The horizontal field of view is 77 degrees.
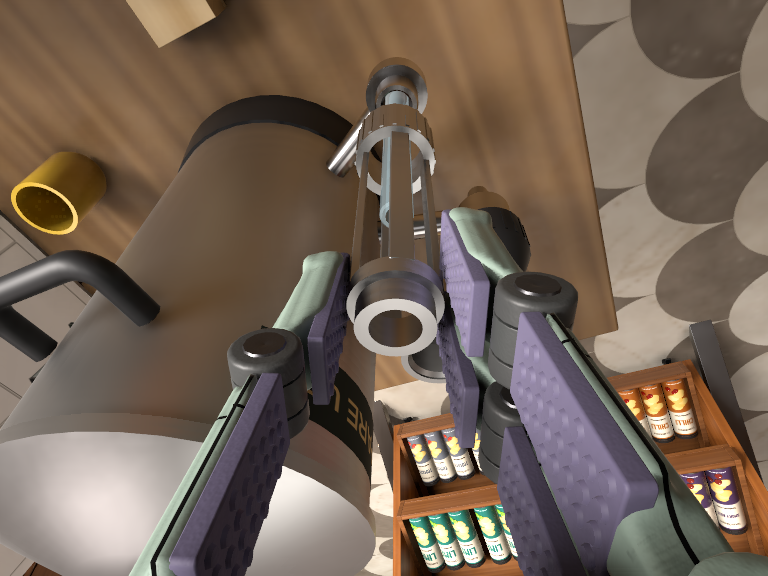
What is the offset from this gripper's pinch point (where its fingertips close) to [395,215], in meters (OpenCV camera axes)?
(0.000, -0.027, 0.012)

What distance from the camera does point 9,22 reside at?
289 millimetres

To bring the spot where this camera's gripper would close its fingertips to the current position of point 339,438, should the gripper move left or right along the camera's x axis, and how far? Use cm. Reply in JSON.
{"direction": "left", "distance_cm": 1.9}

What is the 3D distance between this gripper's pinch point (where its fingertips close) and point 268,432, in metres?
0.056

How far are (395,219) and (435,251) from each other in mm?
17

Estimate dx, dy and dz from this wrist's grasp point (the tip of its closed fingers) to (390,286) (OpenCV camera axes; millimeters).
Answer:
(-1, -6, -8)

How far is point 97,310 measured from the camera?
18.5 centimetres

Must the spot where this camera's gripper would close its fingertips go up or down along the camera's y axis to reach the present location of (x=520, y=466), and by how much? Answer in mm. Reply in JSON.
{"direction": "down", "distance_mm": 27}

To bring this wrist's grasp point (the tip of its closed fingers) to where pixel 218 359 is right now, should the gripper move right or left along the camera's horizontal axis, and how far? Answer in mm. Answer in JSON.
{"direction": "left", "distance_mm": 59}

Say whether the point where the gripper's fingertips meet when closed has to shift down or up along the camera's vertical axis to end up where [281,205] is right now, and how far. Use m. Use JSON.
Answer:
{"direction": "up", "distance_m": 0.046}

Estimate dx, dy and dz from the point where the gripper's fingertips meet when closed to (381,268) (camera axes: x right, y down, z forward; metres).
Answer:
(-0.004, -0.010, -0.005)

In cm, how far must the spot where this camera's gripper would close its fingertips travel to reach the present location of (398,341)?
1.0

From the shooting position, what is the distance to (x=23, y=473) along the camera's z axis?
14.3 centimetres

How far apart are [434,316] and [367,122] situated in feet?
0.356

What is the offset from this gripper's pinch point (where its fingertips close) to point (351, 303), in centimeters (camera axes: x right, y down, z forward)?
(-1.2, -0.1, 0.1)

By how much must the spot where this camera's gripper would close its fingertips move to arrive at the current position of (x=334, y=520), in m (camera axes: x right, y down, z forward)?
(-0.020, 0.073, 0.032)

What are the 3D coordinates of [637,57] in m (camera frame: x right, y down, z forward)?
(0.548, -0.499, 1.038)

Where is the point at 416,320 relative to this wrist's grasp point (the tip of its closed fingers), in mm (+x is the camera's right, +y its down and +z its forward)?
(6, 4, 4)

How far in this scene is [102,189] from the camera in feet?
1.153

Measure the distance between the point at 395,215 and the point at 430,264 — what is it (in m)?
0.019
